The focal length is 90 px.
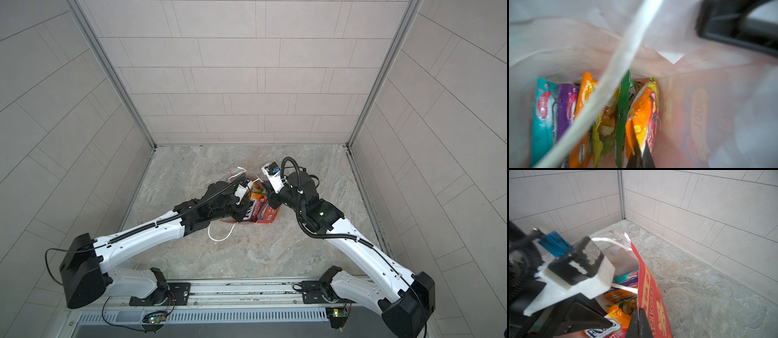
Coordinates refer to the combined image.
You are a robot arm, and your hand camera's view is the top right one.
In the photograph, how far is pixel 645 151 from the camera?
7.1 centimetres

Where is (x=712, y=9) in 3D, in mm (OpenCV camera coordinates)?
(37, -37, 47)

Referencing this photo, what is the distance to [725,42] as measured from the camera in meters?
0.054

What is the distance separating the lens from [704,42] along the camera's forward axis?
0.190ft

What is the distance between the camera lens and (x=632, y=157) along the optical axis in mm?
68

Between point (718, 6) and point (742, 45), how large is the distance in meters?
0.028

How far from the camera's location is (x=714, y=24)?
50 millimetres

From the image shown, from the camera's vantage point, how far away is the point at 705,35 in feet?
0.169

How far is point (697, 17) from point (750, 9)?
0.024 metres

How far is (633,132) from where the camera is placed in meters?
0.068

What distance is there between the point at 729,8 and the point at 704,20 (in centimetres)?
1.1

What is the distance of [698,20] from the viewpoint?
0.169 feet

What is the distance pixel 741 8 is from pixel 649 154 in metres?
0.097

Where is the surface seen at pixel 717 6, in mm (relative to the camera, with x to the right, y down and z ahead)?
(38, -38, 46)
